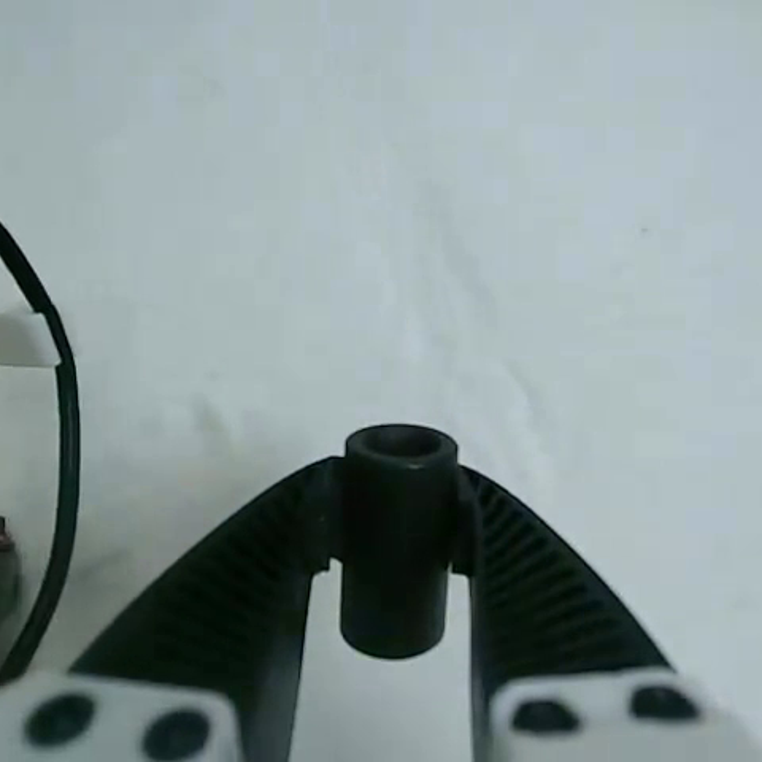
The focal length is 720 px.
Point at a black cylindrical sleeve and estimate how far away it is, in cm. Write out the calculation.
Pixel: (399, 558)
Opposite edges: (400, 426), (400, 658)
Apparent span = 658 - 426 = 232 px
True span ≈ 4.1 cm
Distance = focal length × true span / apparent span = 720 × 4.1 / 232 = 12.7 cm
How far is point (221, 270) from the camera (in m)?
0.214
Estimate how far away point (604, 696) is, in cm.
7.8
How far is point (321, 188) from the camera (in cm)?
21.5
